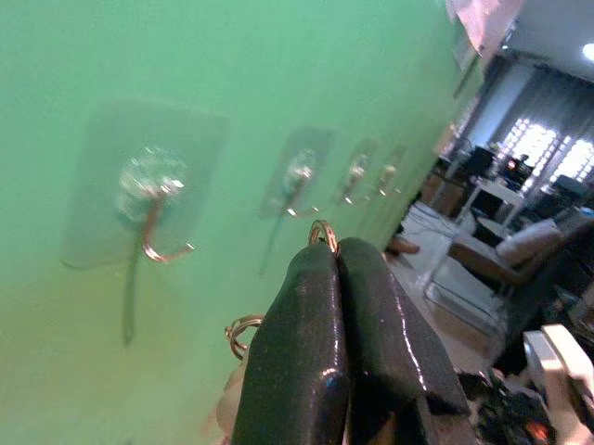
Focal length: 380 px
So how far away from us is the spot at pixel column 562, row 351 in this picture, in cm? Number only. 23.4
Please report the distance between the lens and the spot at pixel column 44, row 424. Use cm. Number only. 15.3
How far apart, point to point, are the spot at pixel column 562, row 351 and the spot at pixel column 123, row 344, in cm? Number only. 25.3
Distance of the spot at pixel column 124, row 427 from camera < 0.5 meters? yes
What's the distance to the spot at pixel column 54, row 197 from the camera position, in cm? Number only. 10.6
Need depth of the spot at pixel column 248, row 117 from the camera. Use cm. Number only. 15.9
